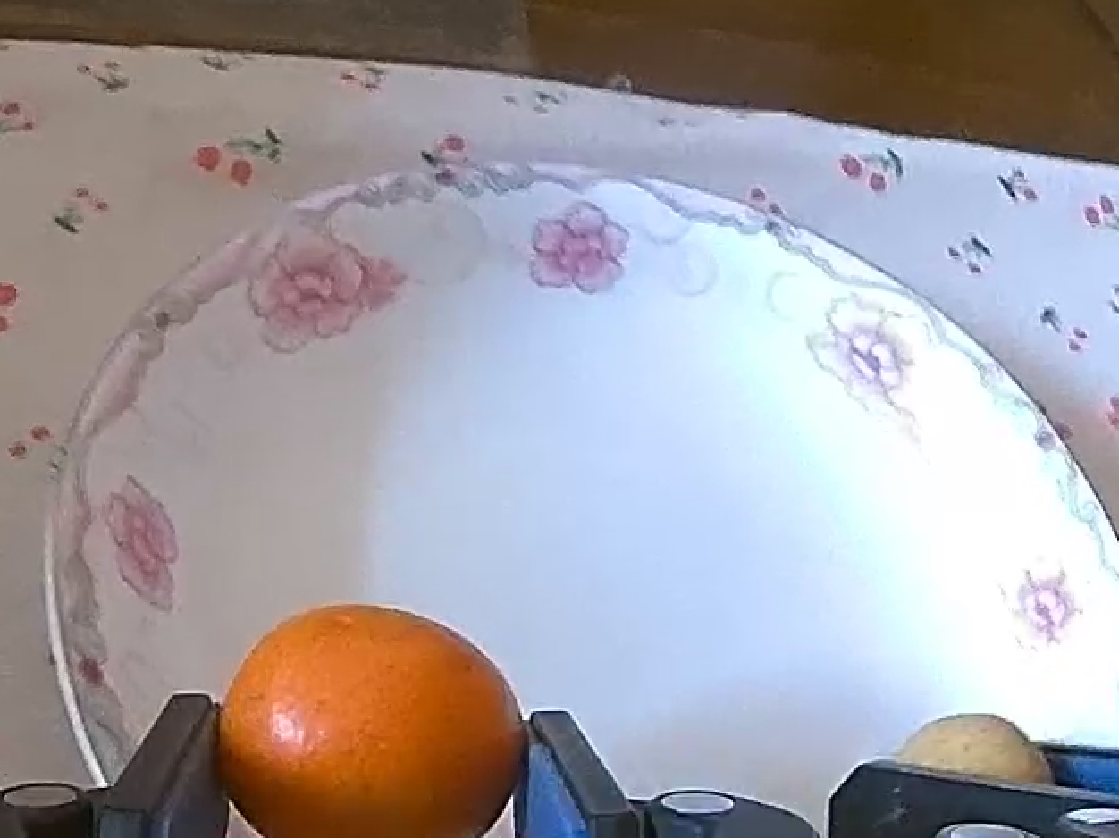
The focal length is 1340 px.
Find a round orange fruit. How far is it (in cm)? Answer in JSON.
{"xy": [370, 742], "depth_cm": 13.8}
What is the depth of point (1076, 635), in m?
0.212
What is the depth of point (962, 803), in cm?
14.8
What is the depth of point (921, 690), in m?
0.222
